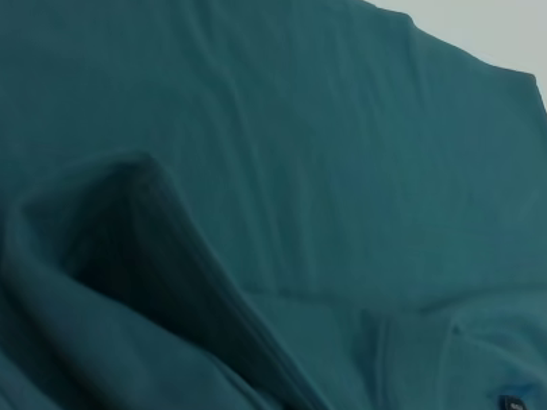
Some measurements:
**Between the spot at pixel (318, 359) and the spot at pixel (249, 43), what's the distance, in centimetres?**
Straight line: 18.7 cm.

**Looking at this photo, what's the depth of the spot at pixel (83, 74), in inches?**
Looks like 13.6 in.

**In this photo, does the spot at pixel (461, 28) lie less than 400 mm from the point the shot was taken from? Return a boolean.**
false

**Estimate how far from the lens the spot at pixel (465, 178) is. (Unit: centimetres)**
Somewhere near 52.4 cm.

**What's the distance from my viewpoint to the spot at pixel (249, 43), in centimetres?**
Close to 44.6 cm.

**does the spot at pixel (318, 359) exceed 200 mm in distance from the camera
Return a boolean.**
true

